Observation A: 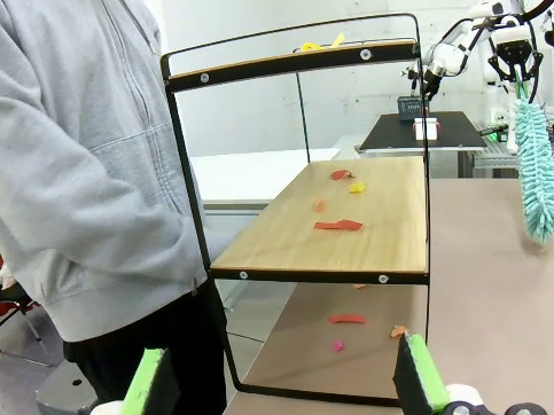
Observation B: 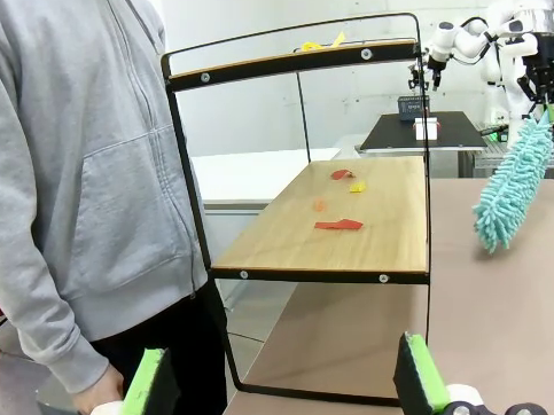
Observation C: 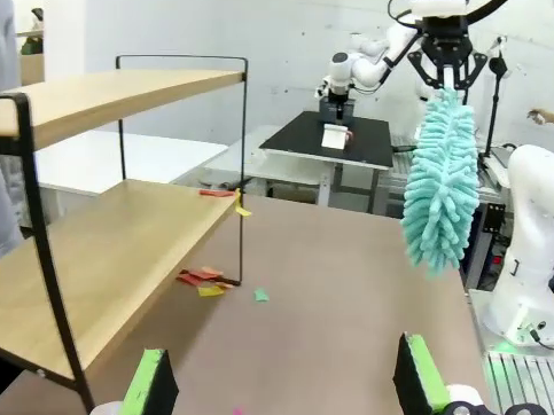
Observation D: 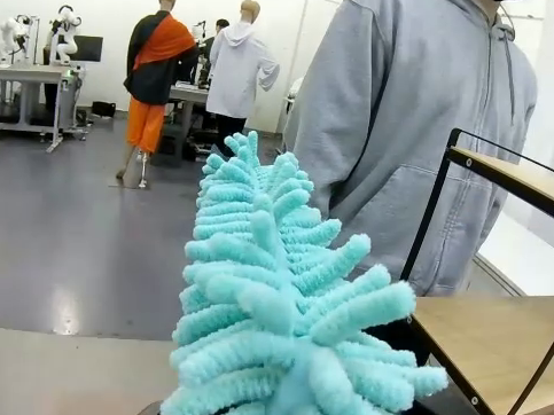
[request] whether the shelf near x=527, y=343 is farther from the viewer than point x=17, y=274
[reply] No
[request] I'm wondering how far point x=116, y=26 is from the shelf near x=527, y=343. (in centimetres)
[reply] Around 552.1 centimeters
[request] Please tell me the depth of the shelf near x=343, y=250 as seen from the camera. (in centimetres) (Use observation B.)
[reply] Around 37.8 centimeters
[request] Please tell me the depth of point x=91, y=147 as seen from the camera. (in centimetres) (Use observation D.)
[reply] Around 385.8 centimeters
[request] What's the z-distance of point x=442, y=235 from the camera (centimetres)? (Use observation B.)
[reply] Around 74.0 centimeters
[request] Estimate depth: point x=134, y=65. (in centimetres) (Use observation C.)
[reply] Around 216.4 centimeters
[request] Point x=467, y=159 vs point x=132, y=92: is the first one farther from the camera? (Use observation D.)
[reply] No
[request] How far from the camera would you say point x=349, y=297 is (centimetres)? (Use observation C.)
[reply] Around 66.9 centimeters
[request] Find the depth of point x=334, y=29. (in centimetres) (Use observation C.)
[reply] Around 324.5 centimeters
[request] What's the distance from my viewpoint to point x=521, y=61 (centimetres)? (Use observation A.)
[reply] Around 72.9 centimeters
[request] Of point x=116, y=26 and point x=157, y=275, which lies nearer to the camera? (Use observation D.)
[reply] Point x=157, y=275
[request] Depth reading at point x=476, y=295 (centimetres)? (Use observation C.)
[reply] Around 92.2 centimeters
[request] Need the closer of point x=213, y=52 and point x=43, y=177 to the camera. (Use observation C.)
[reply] Point x=43, y=177
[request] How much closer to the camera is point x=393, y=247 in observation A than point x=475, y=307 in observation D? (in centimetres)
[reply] 9.8 centimeters
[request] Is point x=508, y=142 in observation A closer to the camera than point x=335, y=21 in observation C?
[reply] Yes
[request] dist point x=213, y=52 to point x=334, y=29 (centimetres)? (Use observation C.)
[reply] Around 102.9 centimeters
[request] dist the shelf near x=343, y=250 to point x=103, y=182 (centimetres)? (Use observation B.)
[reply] Around 31.8 centimeters
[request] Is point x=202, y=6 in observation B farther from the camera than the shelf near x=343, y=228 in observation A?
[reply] Yes
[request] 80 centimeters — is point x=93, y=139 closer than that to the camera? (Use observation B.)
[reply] Yes
